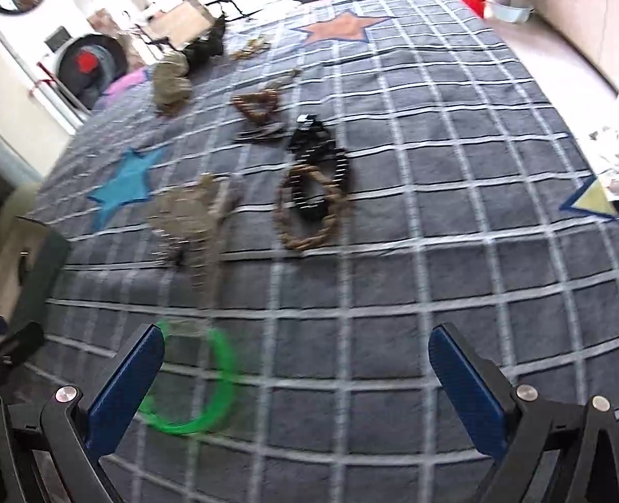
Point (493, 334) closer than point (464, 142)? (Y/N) Y
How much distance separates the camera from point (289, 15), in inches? Estimated at 17.0 inches.
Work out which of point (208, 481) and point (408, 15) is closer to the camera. Point (208, 481), by the look of it.
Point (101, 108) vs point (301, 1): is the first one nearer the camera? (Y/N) Y
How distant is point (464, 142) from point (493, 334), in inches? roughly 5.4 inches
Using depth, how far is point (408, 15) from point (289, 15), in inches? About 8.6 inches, straight-line.
